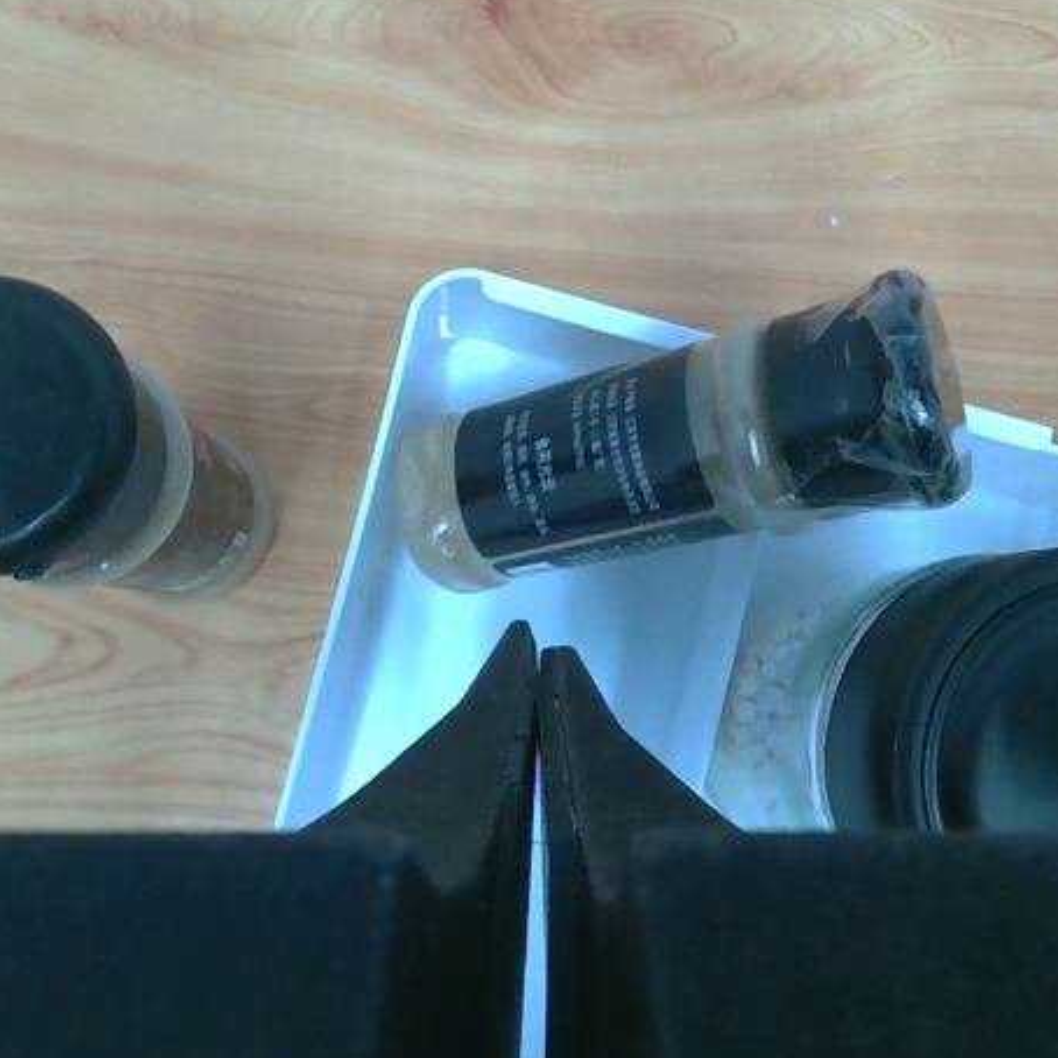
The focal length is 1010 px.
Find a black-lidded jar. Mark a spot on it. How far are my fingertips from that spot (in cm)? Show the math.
Where the fingertips would meet: pixel (546, 662), depth ≈ 14.9 cm
Black-lidded jar: pixel (15, 457), depth ≈ 12.9 cm
Forward = object depth - fingertip depth = 12.9 - 14.9 = -2.0 cm
Right of the fingertips ≈ -6.8 cm
Down from the fingertips ≈ -2.9 cm
Distance = √(forward² + right² + down²) = √((-2.0)² + (-6.8)² + (-2.9)²) = 7.7 cm
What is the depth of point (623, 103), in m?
0.25
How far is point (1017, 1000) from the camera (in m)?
0.03
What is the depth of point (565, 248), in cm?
24.7
